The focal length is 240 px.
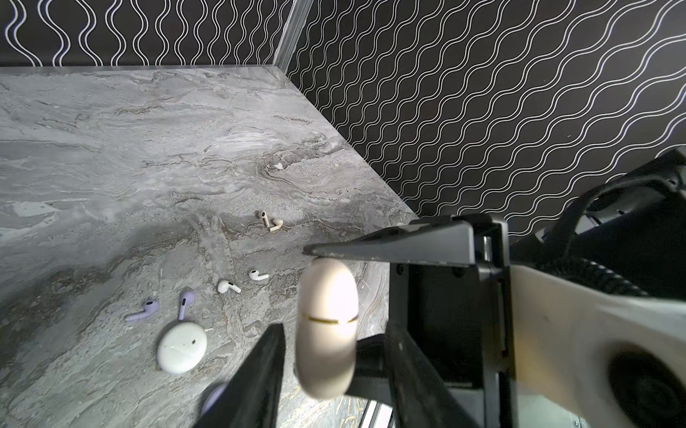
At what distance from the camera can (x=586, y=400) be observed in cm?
7.7

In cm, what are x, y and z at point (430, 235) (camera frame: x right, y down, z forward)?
(4.5, 1.6, 11.4)

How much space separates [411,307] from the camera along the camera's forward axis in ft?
0.511

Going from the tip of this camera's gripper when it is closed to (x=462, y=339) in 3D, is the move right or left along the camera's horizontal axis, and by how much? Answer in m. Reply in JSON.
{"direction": "right", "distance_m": 0.065}

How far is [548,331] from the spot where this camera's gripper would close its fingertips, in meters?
0.088

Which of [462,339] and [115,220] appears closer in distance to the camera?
[462,339]

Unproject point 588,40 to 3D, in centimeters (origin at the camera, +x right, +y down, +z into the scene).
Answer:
(48.0, -28.4, 45.7)

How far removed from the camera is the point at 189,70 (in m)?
0.562

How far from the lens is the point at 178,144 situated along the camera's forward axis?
439mm

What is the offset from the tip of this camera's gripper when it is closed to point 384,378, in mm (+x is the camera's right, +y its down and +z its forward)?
(21, 21, 9)

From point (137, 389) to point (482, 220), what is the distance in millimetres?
362

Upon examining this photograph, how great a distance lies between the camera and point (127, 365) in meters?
0.260

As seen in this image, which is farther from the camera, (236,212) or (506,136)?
(506,136)

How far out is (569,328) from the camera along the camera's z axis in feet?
0.296

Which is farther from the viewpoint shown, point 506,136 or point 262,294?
point 506,136

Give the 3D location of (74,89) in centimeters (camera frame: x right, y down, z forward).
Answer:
(-43.0, -16.8, 39.2)

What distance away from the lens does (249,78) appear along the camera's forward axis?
2.207 ft

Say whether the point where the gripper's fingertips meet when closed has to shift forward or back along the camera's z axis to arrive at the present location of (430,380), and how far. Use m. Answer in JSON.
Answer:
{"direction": "back", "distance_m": 0.027}

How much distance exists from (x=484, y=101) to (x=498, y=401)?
0.629 meters

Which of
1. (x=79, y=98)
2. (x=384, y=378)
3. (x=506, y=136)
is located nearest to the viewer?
(x=384, y=378)

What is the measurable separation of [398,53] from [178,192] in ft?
1.994

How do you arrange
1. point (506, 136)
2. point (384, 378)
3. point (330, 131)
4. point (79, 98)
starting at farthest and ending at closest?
point (330, 131)
point (506, 136)
point (79, 98)
point (384, 378)

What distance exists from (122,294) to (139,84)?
38.4 centimetres

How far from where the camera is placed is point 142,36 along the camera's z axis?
0.489 meters

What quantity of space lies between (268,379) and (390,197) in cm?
67.1

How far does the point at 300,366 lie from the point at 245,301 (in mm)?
314

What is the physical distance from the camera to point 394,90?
68.4cm
